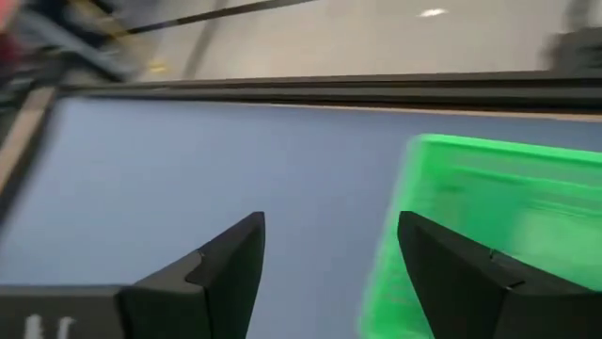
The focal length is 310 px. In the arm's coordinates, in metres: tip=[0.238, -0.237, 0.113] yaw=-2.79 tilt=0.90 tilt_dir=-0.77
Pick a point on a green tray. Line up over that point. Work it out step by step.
Green tray: pixel (513, 193)
Where the gripper would land: (377, 249)
Error right in the picture ≈ 0.069 m
Error up in the picture ≈ 0.031 m
Picture right, in the arm's axes = (cos(yaw), sin(yaw)) = (cos(-2.79), sin(-2.79)) = (-0.939, -0.344)
Picture up, in the arm's axes = (-sin(yaw), cos(yaw)) = (0.344, -0.939)
Move = error right × picture right + error up × picture up = 0.069 × (-0.939, -0.344) + 0.031 × (0.344, -0.939) = (-0.054, -0.053) m
Goal = tip + move = (0.238, -0.237) + (-0.054, -0.053) = (0.184, -0.290) m
Distance to move = √((-0.054)² + (-0.053)²) = 0.076 m
Lined up to begin with (within 0.02 m)? 0.076 ≥ 0.02, so no
